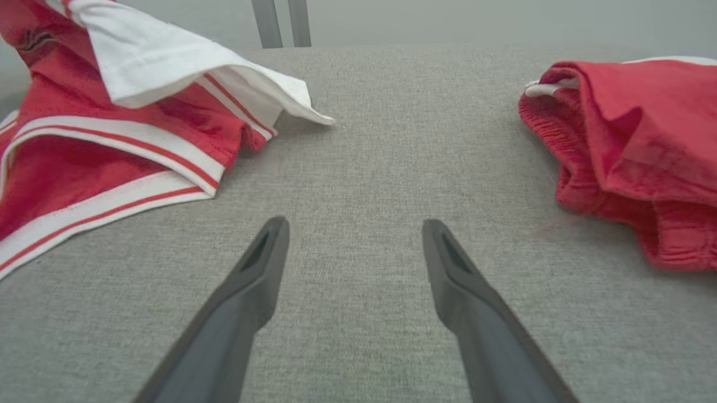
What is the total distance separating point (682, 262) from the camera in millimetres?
135

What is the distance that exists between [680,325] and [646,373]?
29mm

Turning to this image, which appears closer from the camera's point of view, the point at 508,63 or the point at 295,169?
the point at 295,169

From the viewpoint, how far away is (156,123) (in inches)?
7.05

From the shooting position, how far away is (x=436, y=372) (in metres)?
0.122

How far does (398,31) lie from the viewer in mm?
612

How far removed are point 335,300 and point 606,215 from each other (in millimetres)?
132

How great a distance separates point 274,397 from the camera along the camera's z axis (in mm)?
117

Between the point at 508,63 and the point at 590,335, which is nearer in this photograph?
the point at 590,335

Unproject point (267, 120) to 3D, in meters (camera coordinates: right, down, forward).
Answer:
(-0.056, -0.050, 0.206)

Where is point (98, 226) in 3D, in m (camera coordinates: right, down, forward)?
(-0.133, 0.013, 0.165)

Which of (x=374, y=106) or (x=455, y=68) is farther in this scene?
(x=455, y=68)

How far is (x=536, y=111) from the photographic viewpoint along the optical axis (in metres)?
0.203

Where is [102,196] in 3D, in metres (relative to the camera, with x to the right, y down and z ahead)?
(-0.137, -0.003, 0.174)

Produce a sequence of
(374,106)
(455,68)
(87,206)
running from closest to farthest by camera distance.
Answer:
(87,206), (374,106), (455,68)

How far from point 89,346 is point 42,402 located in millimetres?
23

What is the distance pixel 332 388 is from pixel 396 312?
0.122 feet

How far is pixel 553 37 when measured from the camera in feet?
2.038

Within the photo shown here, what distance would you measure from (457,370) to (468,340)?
5.7cm

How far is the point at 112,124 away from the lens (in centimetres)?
17.1

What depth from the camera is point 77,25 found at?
162 mm

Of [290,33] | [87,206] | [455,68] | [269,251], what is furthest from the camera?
[290,33]

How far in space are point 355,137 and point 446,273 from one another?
0.469 ft
